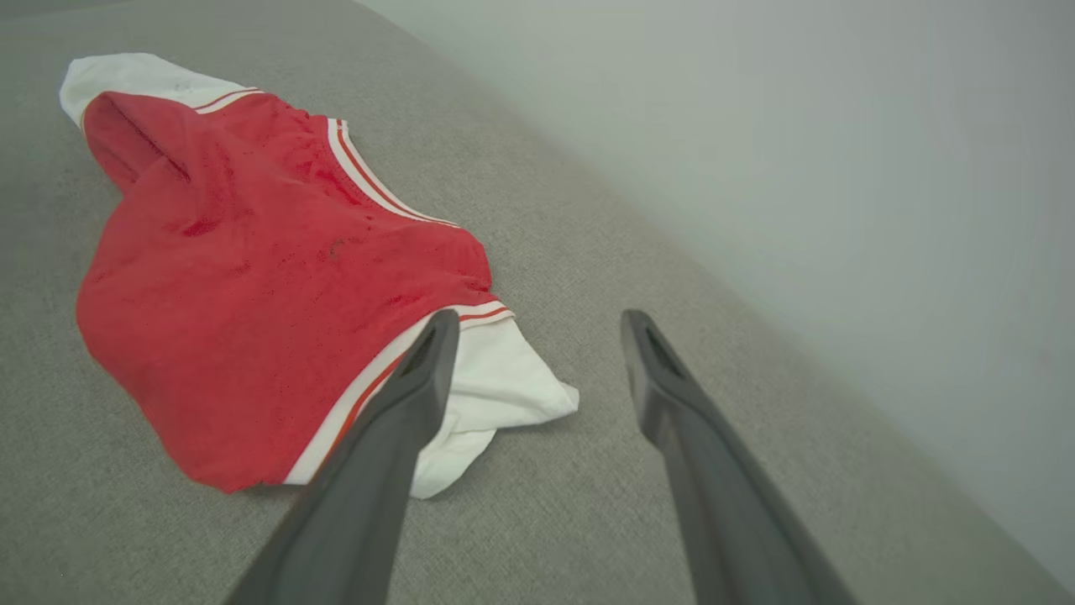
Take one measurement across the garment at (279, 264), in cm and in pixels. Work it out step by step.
Physical size ≈ 19.6 cm
Edge pixels: (112, 375), (390, 192)
Size in pixels = √((390 - 112)² + (375 - 192)²) = 333 px
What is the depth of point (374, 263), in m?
0.24
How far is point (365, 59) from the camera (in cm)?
44.7
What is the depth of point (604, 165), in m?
0.59
